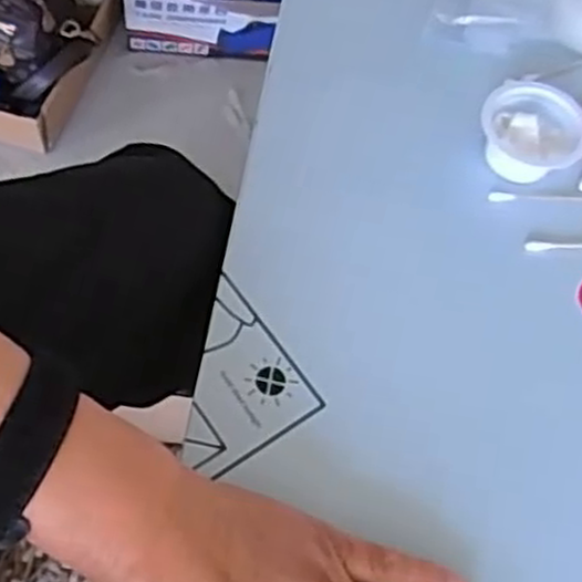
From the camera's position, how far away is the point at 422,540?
370 mm

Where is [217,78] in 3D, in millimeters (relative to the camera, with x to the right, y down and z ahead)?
(-95, -272, 1069)

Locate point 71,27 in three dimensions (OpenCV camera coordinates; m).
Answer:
(-0.240, -0.289, 0.901)

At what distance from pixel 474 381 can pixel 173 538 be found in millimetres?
169

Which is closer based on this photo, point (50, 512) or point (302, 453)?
point (50, 512)

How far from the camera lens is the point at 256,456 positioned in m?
0.379

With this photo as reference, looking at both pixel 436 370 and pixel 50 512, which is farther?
pixel 436 370

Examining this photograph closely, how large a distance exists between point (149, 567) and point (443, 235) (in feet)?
0.759

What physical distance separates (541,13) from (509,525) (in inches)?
11.03

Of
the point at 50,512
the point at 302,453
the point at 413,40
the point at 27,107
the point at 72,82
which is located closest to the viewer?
the point at 50,512

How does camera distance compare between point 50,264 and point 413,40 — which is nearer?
point 50,264

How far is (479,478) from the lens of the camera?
0.387 m

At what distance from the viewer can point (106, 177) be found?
42.6cm

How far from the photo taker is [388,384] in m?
0.404

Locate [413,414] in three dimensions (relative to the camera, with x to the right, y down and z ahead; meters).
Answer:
(0.055, 0.056, 0.398)

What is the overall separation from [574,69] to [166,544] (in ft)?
1.164

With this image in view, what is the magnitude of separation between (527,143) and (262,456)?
212 mm

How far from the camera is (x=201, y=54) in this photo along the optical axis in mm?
1062

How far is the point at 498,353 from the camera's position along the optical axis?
418 millimetres

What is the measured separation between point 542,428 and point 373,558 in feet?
0.349

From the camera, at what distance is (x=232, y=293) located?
0.416 meters

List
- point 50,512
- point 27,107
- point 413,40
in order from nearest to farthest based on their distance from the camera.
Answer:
point 50,512
point 413,40
point 27,107

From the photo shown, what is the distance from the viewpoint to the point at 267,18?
1.005 metres
